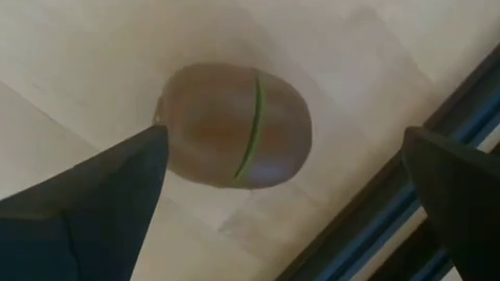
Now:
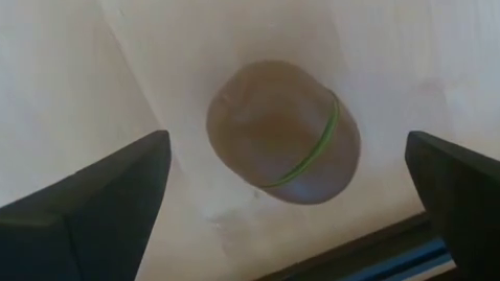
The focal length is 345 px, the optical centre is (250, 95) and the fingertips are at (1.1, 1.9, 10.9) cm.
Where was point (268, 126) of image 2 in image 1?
[205, 129]
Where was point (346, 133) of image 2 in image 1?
[283, 99]
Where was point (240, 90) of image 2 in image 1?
[165, 108]
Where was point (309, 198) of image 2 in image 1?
[282, 175]
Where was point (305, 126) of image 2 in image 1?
[239, 114]
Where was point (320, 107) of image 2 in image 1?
[245, 88]
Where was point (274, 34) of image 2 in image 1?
[182, 37]
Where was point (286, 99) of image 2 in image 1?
[209, 97]
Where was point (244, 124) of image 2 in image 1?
[184, 138]
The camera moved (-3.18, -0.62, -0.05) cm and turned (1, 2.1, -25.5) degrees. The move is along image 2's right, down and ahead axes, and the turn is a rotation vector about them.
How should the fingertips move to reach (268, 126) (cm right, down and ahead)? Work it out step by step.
In image 1: (205, 129)
Lens distortion: small
With the camera's turn undone = (205, 129) rotated by (-1, -2.1, 25.5) degrees = (181, 109)
Disparity in x = 181 - 268 = -87 px
Pixels from centre = 181 - 250 = -69 px
Depth = (focal length * move right - pixels from centre * move ahead) / disparity = (345 * (-3.18) - (-69) * (-0.05)) / (-87) = (-1097.1 - 3.45) / (-87) = -1100.55 / (-87) = 12.7 cm
Right of the camera = (x - centre x) * depth / focal length = (268 - 250) * 12.7 / 345 = 0.7 cm
Down from the camera = (y - centre y) * depth / focal length = (126 - 95) * 12.7 / 345 = 1.1 cm
Offset = (right, down, depth) - fingertips = (0.7, 1.1, 12.7) - (1.1, 1.9, 10.9) = (-0.4, -0.8, 1.8) cm
Between the fingers? no
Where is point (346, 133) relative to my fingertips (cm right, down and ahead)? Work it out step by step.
In image 1: (283, 99)
Lens distortion: small
With the camera's turn undone = (283, 99) rotated by (-1, -2.1, 25.5) degrees = (264, 116)
Disparity in x = 264 - 346 = -82 px
Pixels from centre = 264 - 250 = 14 px
Depth = (focal length * move right - pixels from centre * move ahead) / disparity = (345 * (-3.18) - 14 * (-0.05)) / (-82) = (-1097.1 - (-0.7)) / (-82) = -1096.4 / (-82) = 13.4 cm
Right of the camera = (x - centre x) * depth / focal length = (346 - 250) * 13.4 / 345 = 3.7 cm
Down from the camera = (y - centre y) * depth / focal length = (133 - 95) * 13.4 / 345 = 1.5 cm
Offset = (right, down, depth) - fingertips = (3.7, 1.5, 13.4) - (1.1, 1.9, 10.9) = (2.6, -0.4, 2.5) cm
Between the fingers? no
